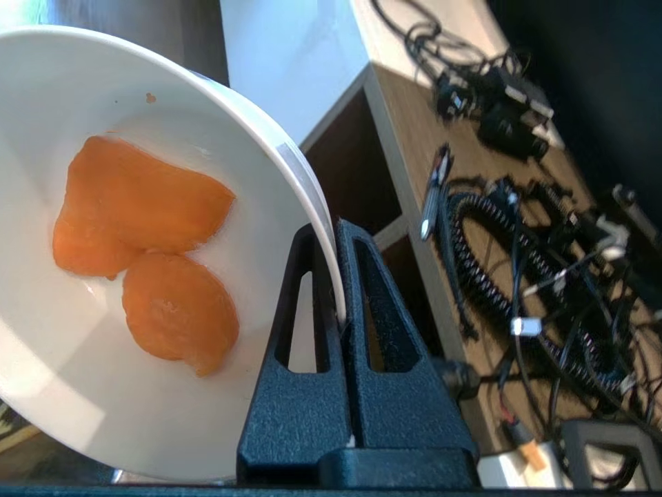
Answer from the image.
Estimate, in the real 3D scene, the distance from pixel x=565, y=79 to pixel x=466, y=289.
approx 619 millimeters

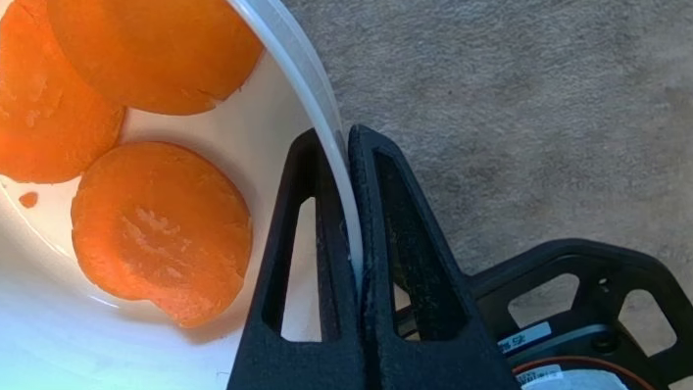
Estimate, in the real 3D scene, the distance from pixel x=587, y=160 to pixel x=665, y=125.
approx 96 millimeters

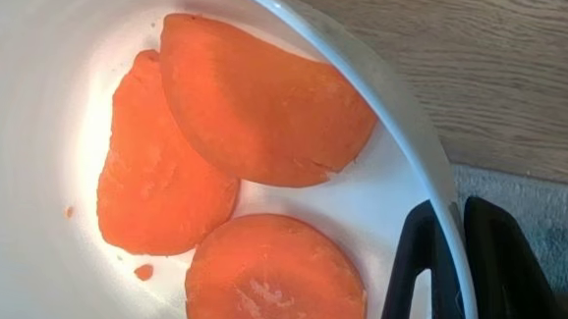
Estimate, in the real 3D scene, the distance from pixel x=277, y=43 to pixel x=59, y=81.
approx 51 millimeters

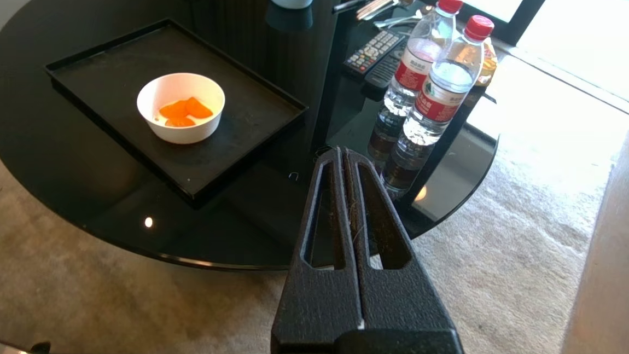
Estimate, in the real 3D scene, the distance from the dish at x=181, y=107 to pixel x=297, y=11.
approx 409 millimeters

